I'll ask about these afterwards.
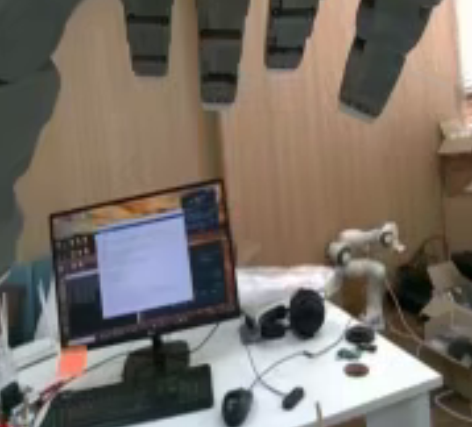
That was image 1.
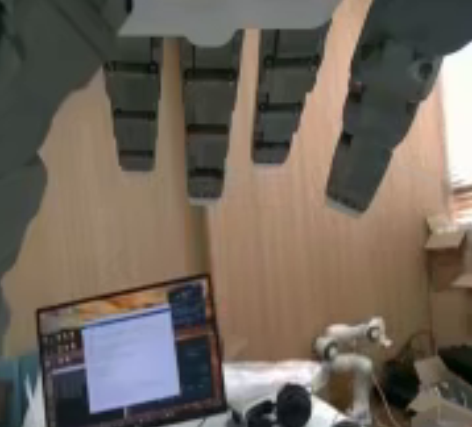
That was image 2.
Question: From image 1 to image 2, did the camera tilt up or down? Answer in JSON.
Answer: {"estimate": "up"}

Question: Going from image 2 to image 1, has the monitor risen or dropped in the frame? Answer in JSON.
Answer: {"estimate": "risen"}

